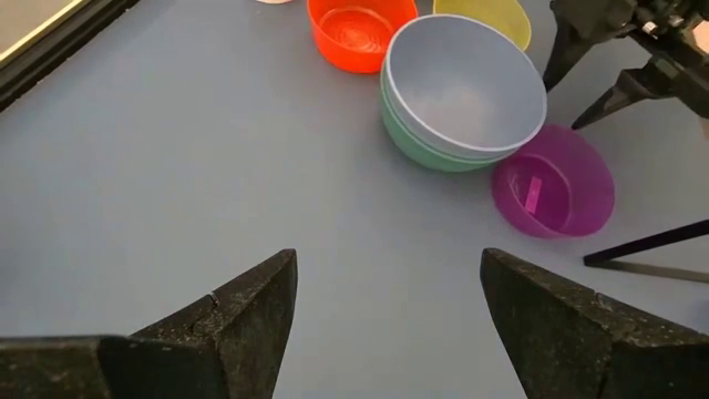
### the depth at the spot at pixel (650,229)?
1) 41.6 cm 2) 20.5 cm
1

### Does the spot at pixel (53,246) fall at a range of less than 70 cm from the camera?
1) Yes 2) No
1

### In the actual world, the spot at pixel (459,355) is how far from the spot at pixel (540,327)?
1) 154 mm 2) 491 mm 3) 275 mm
3

